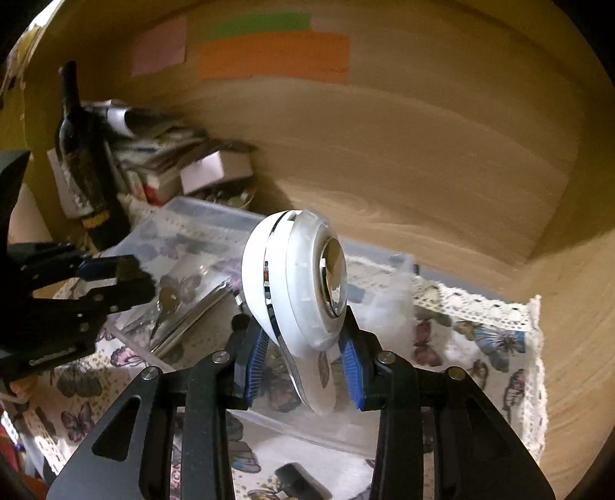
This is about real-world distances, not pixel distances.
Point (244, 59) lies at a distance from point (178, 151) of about 0.148 meters.
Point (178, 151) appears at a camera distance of 0.255 meters.
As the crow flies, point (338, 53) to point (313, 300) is 0.258 meters.
